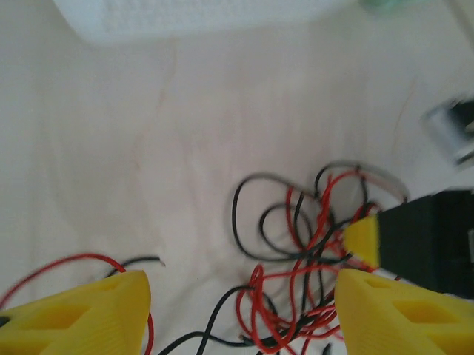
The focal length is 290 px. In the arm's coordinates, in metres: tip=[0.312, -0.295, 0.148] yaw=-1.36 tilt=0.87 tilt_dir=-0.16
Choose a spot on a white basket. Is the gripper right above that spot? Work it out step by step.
White basket: at (101, 21)
Going straight down, the gripper lands at: (171, 282)
Offset right in the picture ~ -0.067 m
Offset up in the picture ~ 0.162 m
Picture right, in the arm's axes = (cos(yaw), sin(yaw)) = (cos(-1.36), sin(-1.36)) = (0.209, -0.978)
Picture up, in the arm's axes = (-sin(yaw), cos(yaw)) = (0.978, 0.209)
Move = offset right * picture right + offset up * picture up = -0.067 * (0.209, -0.978) + 0.162 * (0.978, 0.209) = (0.144, 0.099) m
Target = tip + move = (0.312, -0.295) + (0.144, 0.099) = (0.456, -0.196) m
Length of the move = sqrt(0.144**2 + 0.099**2) = 0.175 m
Lined up (within 0.02 m)? 0.175 >= 0.02, so no
